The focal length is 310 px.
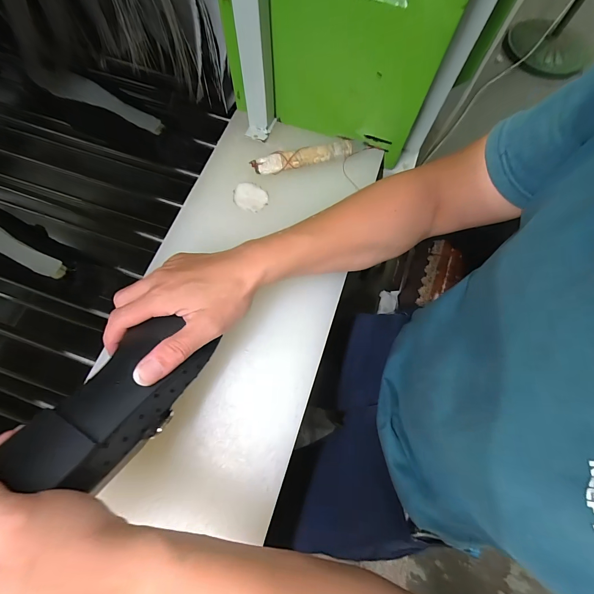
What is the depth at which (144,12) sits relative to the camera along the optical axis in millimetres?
402

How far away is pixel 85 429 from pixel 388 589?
26.2cm

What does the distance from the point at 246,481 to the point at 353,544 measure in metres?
0.274

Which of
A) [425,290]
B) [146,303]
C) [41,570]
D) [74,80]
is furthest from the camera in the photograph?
[425,290]

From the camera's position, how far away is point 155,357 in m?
0.247

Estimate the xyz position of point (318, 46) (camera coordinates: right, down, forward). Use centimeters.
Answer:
(3.0, -34.1, 41.6)

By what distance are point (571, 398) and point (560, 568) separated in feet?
0.354

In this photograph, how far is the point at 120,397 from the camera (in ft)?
0.787

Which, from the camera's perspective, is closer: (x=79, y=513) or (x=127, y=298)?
(x=79, y=513)

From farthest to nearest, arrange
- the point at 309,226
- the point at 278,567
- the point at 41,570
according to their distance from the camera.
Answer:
the point at 309,226
the point at 278,567
the point at 41,570

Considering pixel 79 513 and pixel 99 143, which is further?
pixel 99 143

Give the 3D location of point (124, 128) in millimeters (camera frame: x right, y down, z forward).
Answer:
(-272, -265, 480)

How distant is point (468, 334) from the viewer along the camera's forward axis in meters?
0.327

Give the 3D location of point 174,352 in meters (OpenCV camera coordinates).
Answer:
(-0.101, 0.045, 0.250)

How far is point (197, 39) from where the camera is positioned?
0.411 meters

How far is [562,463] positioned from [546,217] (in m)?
0.178

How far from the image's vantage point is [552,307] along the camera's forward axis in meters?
0.220

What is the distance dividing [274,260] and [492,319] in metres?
0.221

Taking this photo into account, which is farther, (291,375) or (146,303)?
(291,375)

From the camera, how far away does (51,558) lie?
0.169m

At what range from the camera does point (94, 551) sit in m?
0.180

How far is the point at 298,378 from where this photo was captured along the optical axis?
0.346 metres

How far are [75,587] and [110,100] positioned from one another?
0.568 metres
